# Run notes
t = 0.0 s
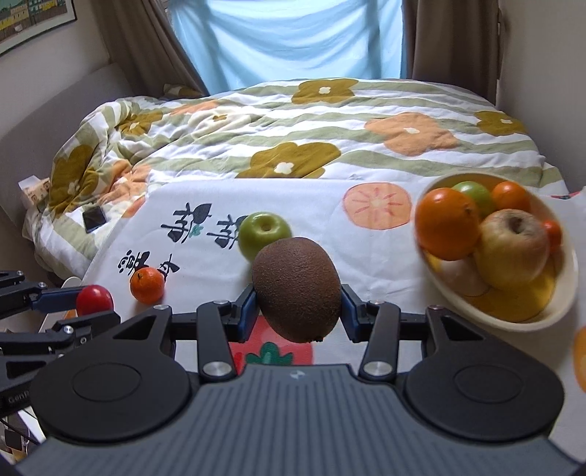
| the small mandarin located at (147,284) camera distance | 240 millimetres |
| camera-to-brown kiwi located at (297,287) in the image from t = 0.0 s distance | 118 millimetres |
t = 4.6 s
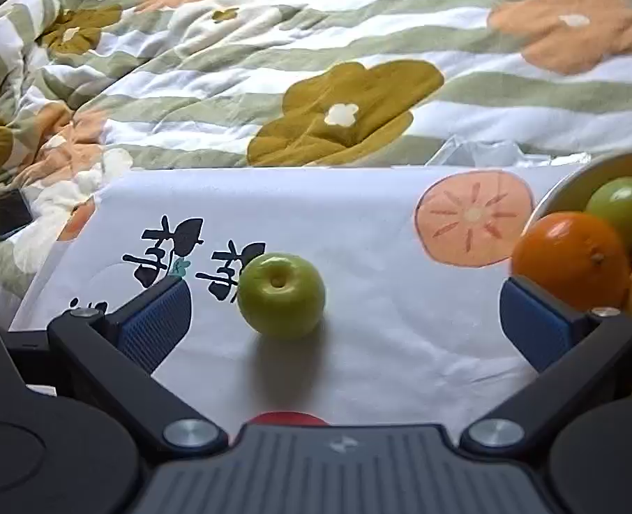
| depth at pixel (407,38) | 778 millimetres |
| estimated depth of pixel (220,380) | 323 millimetres |
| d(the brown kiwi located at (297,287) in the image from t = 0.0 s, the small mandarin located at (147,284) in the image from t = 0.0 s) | 195 millimetres |
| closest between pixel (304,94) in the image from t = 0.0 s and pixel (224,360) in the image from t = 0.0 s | Pixel (224,360) in the image from t = 0.0 s |
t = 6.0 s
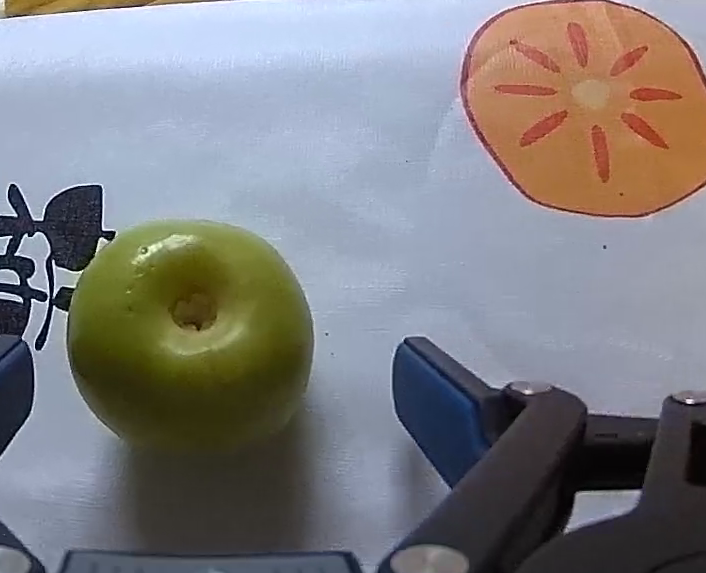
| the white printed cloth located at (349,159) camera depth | 208 millimetres |
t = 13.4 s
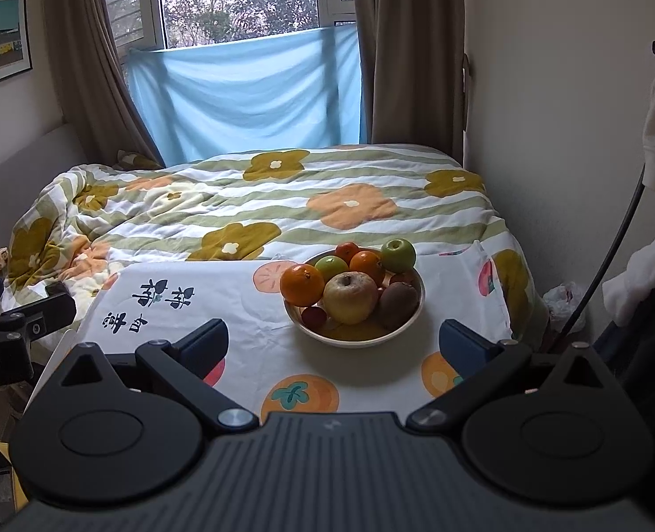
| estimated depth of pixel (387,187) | 1144 millimetres |
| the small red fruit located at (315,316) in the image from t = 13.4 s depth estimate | 444 millimetres |
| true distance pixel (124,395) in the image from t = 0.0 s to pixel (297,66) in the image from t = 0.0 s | 1627 millimetres |
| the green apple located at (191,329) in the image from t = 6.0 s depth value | 141 millimetres |
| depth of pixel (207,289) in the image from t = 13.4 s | 540 millimetres |
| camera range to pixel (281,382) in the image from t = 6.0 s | 148 millimetres |
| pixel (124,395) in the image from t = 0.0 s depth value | 41 millimetres |
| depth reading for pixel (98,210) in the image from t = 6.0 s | 204 millimetres |
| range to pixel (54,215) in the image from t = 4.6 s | 810 millimetres |
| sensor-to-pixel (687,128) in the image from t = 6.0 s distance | 205 millimetres |
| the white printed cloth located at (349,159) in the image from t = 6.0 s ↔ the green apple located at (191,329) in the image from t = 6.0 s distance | 85 millimetres |
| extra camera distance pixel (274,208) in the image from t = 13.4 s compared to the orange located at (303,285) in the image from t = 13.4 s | 651 millimetres |
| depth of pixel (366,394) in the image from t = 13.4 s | 376 millimetres |
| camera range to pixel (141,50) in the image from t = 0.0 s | 1220 millimetres |
